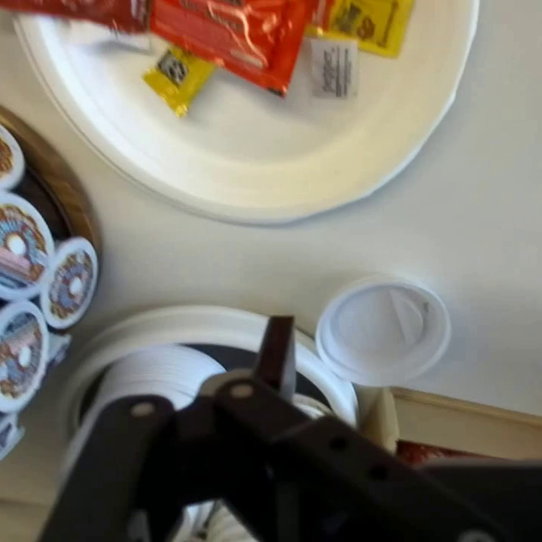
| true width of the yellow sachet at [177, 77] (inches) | 1.0 |
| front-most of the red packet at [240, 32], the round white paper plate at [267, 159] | red packet |
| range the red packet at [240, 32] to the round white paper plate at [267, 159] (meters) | 0.078 |
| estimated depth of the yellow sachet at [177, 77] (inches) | 11.4 |
